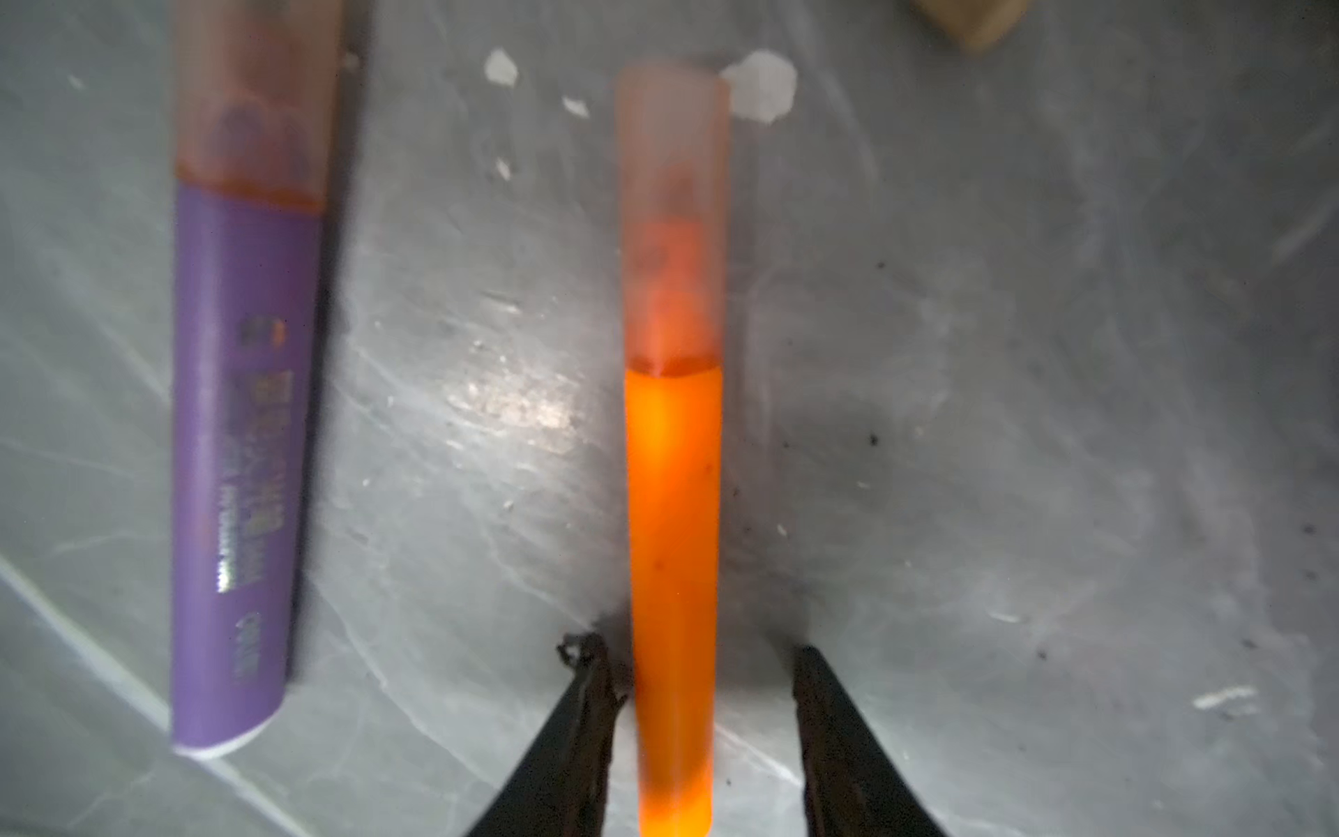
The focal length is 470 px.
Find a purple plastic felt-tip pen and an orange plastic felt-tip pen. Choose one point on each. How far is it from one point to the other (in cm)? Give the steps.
Purple plastic felt-tip pen: pixel (258, 50), depth: about 5.8 cm
Orange plastic felt-tip pen: pixel (667, 411), depth: about 7.1 cm
Offset across the image: about 6.6 cm
Depth offset = 7.1 - 5.8 = 1.3 cm
Distance = sqrt(offset across the image^2 + depth offset^2) = sqrt(6.6^2 + 1.3^2) = 6.7 cm
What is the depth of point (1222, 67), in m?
0.07
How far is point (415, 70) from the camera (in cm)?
6.6
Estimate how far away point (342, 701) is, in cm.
10.0
